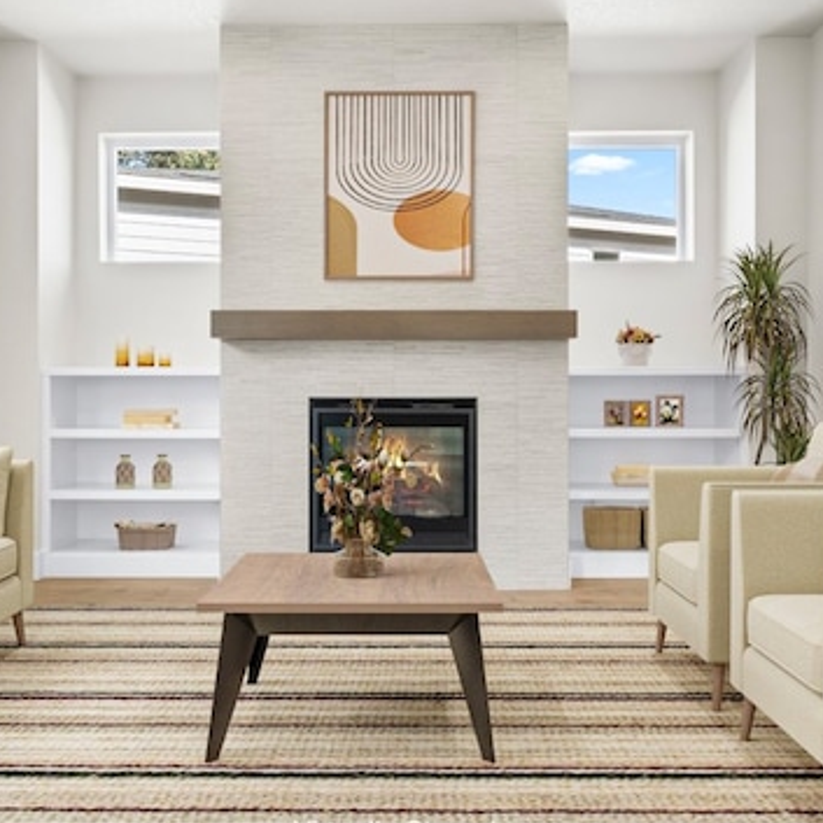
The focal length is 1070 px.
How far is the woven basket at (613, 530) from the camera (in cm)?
582.4
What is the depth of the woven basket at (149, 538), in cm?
590.2
